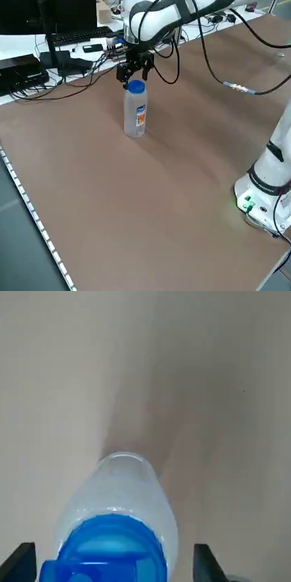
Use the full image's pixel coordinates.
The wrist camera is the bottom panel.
Question: How far does the blue cap @ (105, 577) lie from the point of view of this shot?
[A] 90 mm
[B] 141 mm
[C] 222 mm
[D] 58 mm
Answer: [B] 141 mm

Question: How should I move — left/right, up/down — so the gripper aims at the blue cap @ (105, 577)?
Answer: Left by 5 mm; down by 9 mm.

